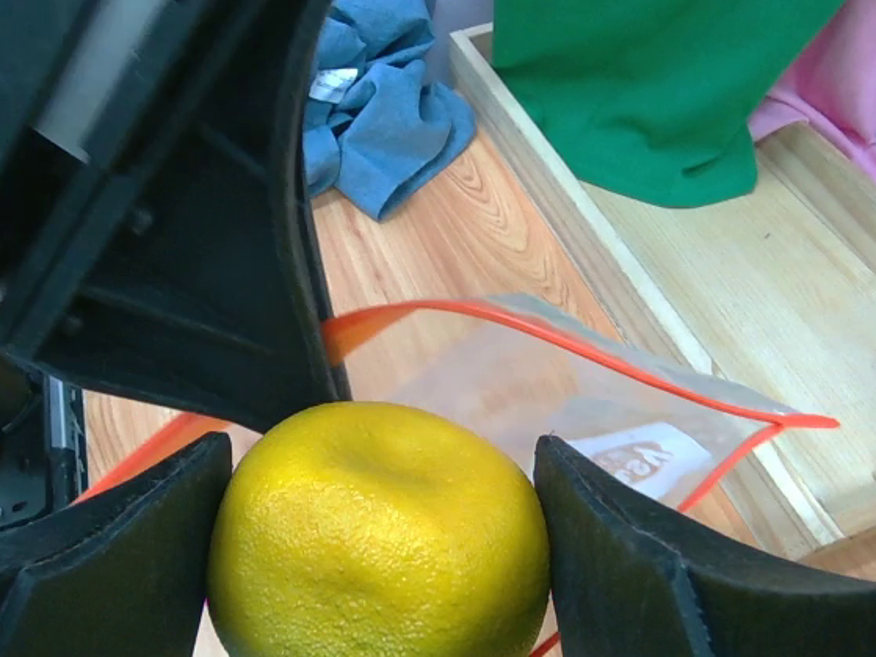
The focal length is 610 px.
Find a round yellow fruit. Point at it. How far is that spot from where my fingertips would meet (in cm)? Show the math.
Where the fingertips would meet: pixel (382, 451), depth ≈ 14.9 cm
Round yellow fruit: pixel (380, 562), depth ≈ 10.9 cm
Forward = object depth - fingertip depth = 10.9 - 14.9 = -4.0 cm
Right of the fingertips ≈ 0.1 cm
Down from the fingertips ≈ 1.5 cm
Straight-line distance = √(forward² + right² + down²) = √((-4.0)² + 0.1² + 1.5²) = 4.3 cm
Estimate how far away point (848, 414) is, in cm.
42.8
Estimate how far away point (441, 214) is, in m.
0.559
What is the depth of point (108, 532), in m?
0.087
